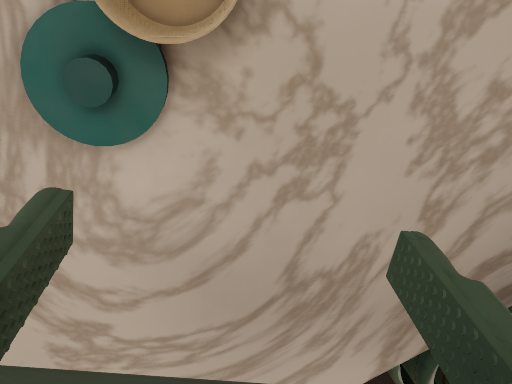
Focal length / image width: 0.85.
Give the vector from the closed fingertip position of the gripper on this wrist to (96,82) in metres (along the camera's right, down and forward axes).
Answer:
(-0.111, -0.095, 0.168)

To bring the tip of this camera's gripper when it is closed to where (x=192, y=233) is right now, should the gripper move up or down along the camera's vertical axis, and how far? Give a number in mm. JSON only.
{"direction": "down", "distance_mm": 23}

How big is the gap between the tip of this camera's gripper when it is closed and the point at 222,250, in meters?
0.269

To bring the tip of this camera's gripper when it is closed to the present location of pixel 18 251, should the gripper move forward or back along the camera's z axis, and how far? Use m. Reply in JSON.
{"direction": "back", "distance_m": 0.047}

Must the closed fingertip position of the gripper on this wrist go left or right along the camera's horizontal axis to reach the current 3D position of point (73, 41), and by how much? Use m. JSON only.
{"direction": "left", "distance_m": 0.130}

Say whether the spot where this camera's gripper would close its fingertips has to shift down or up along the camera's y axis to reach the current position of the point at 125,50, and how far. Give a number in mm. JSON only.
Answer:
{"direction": "up", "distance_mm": 122}

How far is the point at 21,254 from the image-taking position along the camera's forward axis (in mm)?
104

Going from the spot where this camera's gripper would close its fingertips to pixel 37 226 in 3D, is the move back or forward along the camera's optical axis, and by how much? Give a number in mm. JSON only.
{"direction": "back", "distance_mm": 35}

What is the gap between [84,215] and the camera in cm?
39.5

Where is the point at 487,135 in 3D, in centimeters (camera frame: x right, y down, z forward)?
(20.1, -4.9, 38.2)

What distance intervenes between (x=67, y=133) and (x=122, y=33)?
93 millimetres

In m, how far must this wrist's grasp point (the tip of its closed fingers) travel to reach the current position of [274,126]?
0.229

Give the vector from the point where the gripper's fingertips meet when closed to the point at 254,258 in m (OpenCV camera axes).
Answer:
(0.004, 0.049, 0.270)

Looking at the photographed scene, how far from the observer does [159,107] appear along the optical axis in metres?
0.349

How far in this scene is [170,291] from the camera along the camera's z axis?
17.05 inches

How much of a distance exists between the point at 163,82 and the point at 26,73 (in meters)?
0.103

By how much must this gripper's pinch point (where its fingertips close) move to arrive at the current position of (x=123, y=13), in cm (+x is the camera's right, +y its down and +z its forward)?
(-8.3, -13.4, 14.0)

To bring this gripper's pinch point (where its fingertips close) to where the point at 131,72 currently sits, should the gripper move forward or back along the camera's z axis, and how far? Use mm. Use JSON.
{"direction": "forward", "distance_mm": 185}

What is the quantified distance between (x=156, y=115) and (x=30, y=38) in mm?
105

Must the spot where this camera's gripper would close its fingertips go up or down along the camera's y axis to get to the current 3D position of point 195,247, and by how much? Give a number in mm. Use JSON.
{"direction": "down", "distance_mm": 37}
